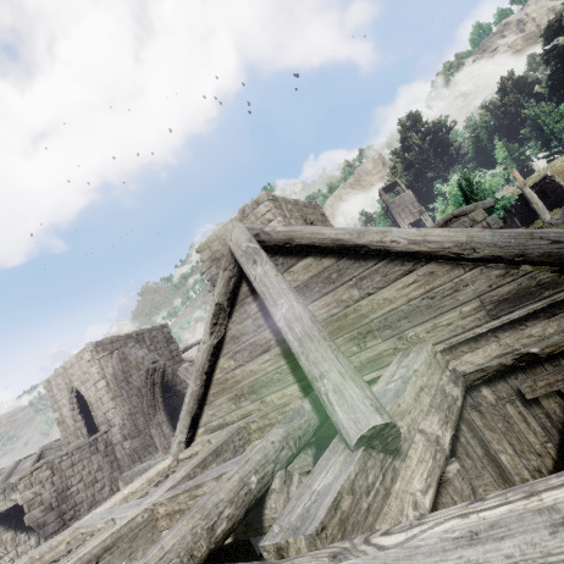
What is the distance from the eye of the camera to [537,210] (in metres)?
29.2

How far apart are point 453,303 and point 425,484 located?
2.87m

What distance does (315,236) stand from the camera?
6.36 meters

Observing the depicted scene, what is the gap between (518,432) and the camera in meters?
5.84

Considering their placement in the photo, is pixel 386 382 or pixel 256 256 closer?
pixel 386 382

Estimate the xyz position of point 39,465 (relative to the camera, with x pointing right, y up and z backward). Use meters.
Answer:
(-11.10, -8.39, -17.15)

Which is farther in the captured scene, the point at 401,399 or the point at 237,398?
the point at 237,398

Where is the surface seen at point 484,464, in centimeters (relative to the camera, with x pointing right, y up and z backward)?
(293, -267, -618)

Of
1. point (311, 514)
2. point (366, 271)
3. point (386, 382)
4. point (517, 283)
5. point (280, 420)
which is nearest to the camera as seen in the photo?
point (311, 514)

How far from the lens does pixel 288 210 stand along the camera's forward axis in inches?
652

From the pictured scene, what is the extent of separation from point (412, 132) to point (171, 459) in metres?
56.0

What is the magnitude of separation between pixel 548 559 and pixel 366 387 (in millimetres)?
2089

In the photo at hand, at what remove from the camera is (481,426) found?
602 cm

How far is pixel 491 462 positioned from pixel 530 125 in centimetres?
5266

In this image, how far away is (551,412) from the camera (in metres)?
5.55

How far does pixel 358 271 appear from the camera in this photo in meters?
6.28

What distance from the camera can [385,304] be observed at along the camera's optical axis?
20.2 ft

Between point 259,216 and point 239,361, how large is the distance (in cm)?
886

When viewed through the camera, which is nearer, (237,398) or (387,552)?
(387,552)

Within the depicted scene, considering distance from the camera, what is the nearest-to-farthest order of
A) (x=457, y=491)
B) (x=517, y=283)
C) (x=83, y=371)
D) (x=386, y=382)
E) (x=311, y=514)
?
(x=311, y=514), (x=457, y=491), (x=386, y=382), (x=517, y=283), (x=83, y=371)

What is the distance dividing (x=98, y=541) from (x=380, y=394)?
13.3ft

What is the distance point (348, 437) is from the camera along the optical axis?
10.7ft

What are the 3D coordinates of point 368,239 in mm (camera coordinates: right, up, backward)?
(1256, 637, -5972)
